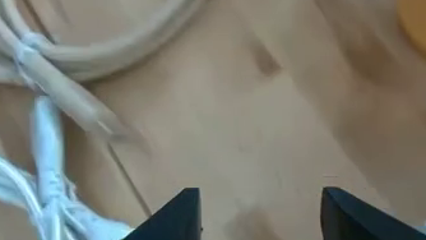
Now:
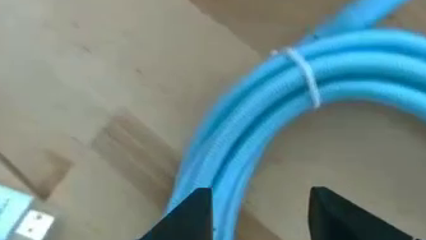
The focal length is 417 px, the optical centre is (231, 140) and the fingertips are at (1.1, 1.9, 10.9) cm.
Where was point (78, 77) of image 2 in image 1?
[230, 170]
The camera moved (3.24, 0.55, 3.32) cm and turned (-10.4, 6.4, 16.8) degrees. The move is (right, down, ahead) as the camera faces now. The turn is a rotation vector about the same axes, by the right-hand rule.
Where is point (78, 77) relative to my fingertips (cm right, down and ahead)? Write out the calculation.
Same point in image 1: (230, 170)
Lens distortion: small
Without the rotation = (230, 170) rotated by (10.4, -6.4, -16.8) degrees = (181, 101)
Disparity in x = 181 − 78 = 103 px
Pixels from centre = 181 − 231 = -50 px
Depth = (focal length × move right − pixels from centre × move ahead) ÷ disparity = (417 × 3.24 − (-50) × 3.32) ÷ 103 = (1351.08 − (-166)) ÷ 103 = 1517.08 ÷ 103 = 14.7 cm
Right of the camera = (x − centre x) × depth ÷ focal length = (78 − 231) × 14.7 ÷ 417 = -5.4 cm
Down from the camera = (y − centre y) × depth ÷ focal length = (77 − 140) × 14.7 ÷ 417 = -2.2 cm
From the fingertips = (right, down, depth) − fingertips = (-5.4, -2.2, 14.7) − (1.1, 1.9, 10.9) = (-6.5, -4.1, 3.8) cm
Between the fingers? no
